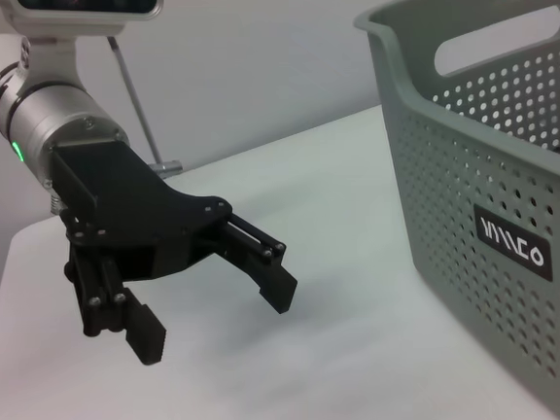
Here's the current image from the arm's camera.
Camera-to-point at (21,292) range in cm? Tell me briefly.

I'd estimate 58.0 centimeters.

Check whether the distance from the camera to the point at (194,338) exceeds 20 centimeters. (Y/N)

Y

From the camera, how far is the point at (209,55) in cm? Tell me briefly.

Looks like 70.9 centimeters.

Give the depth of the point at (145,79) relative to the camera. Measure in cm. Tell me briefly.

70.2 centimeters or so.

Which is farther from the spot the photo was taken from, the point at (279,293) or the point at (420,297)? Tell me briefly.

the point at (420,297)

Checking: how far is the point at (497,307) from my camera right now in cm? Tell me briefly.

Depth: 31.7 centimeters.

